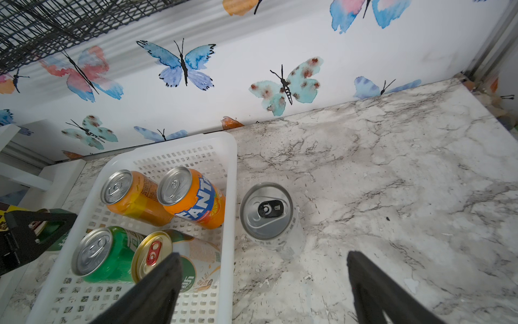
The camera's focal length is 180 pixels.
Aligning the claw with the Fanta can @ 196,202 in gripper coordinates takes 8.9 centimeters left and 6.9 centimeters down.
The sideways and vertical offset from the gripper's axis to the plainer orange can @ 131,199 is 19.4 centimeters left and 8.0 centimeters down.
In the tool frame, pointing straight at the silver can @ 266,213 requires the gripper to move down.
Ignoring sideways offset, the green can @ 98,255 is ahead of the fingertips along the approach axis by 8.8 centimeters.
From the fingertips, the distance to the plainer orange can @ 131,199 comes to 26.0 centimeters.
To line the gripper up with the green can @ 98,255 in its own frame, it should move 20.3 centimeters left and 11.0 centimeters down.
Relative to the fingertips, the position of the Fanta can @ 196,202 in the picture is higher.
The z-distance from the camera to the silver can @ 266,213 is 17.2 centimeters.
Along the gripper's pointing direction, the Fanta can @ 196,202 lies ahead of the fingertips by 13.5 centimeters.
